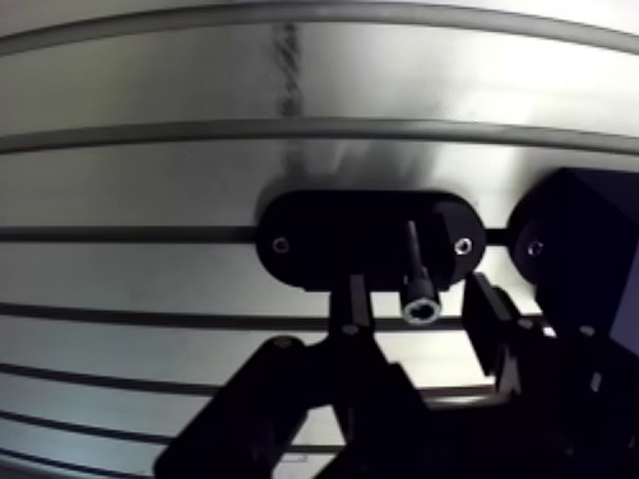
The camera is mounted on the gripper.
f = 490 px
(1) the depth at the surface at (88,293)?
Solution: Roughly 24.3 cm.
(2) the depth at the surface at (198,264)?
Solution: Roughly 23.4 cm.
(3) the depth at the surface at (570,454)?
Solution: Roughly 7.5 cm.
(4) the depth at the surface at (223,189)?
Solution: Roughly 21.7 cm.
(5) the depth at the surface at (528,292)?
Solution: Roughly 23.8 cm.
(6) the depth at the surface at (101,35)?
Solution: Roughly 19.0 cm.
